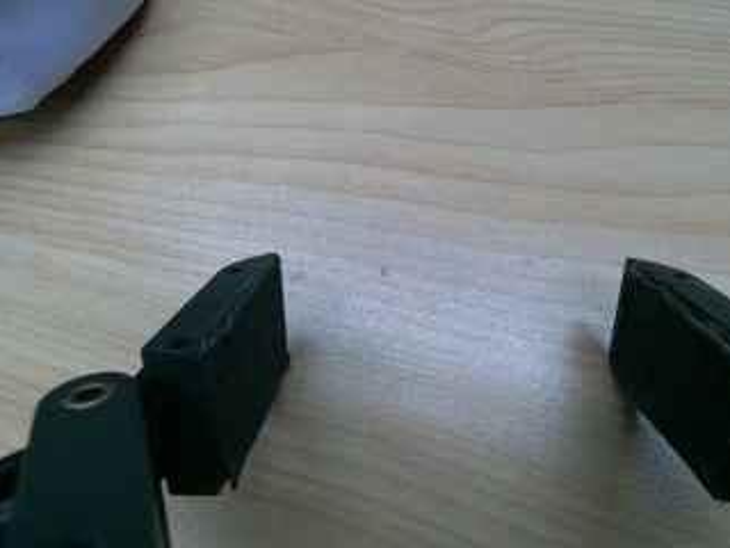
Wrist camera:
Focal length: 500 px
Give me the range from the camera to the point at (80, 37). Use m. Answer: Its depth is about 0.137 m.
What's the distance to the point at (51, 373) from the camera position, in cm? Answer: About 10.8 cm.
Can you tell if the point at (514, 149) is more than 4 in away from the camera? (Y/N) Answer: Y
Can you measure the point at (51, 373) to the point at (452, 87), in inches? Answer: Roughly 4.7 in.
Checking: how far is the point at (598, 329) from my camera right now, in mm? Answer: Roughly 103 mm from the viewpoint.
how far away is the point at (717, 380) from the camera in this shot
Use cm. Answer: Around 6.3 cm.
